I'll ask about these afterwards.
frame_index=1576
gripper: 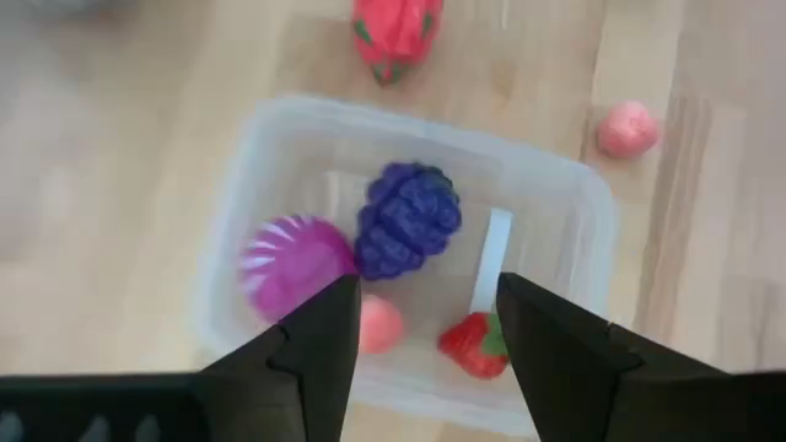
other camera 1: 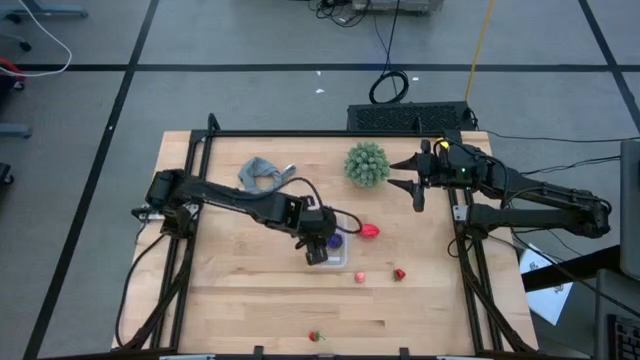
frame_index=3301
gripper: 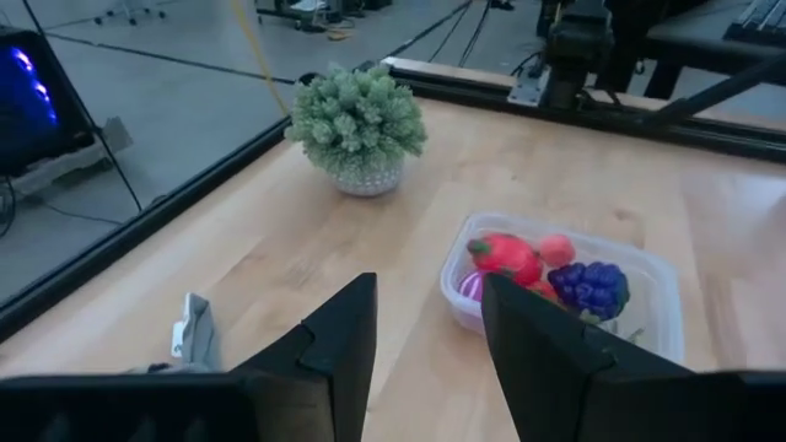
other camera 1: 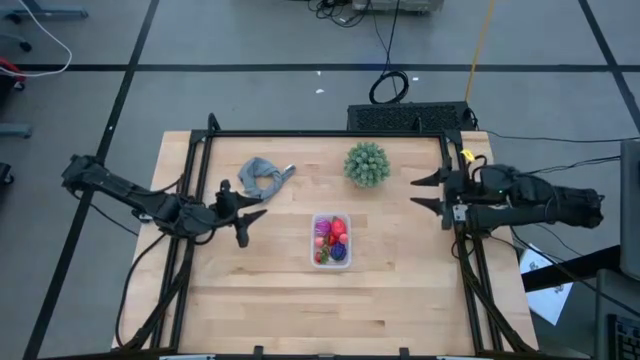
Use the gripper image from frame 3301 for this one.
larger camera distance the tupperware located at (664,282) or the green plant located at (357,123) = green plant
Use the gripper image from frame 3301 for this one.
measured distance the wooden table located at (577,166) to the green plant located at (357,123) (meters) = 0.319
